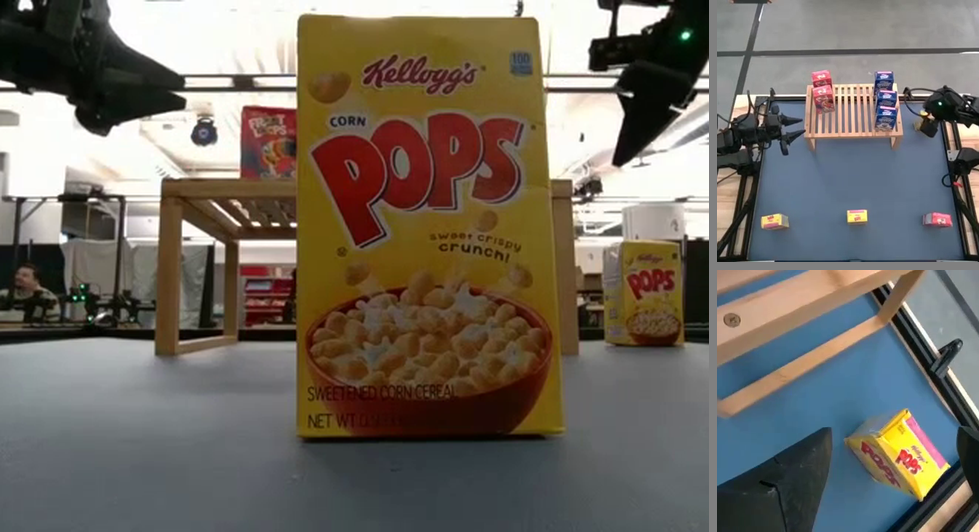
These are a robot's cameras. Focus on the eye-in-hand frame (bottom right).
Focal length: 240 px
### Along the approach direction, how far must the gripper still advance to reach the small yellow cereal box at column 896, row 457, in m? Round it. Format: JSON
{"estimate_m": 0.08}

